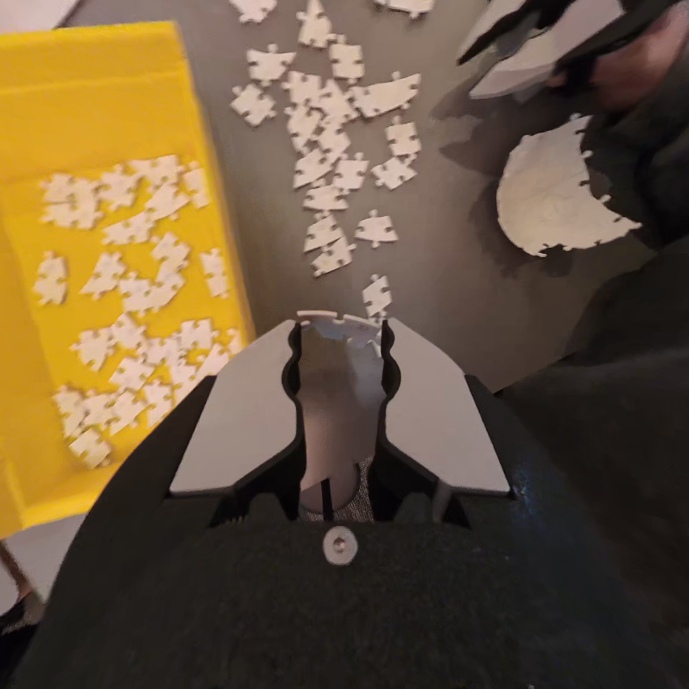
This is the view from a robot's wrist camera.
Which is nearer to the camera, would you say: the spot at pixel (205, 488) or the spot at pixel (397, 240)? the spot at pixel (205, 488)
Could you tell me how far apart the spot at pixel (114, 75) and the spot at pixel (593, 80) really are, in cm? 35.9 cm
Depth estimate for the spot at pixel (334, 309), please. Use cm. 28.7 cm
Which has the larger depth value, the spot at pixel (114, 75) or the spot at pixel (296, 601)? the spot at pixel (114, 75)
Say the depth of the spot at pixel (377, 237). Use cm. 28.3 cm
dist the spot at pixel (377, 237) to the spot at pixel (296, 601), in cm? 28.2 cm
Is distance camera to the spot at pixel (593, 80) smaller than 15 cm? no
